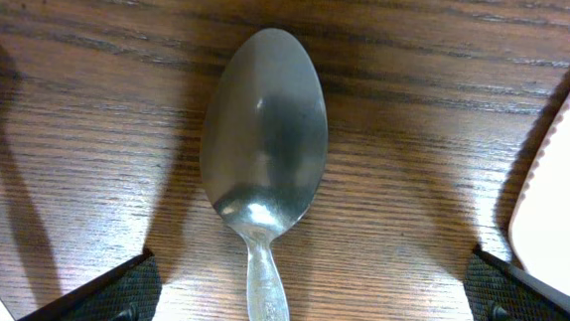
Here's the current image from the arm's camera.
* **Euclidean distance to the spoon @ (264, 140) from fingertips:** 4.8 centimetres.
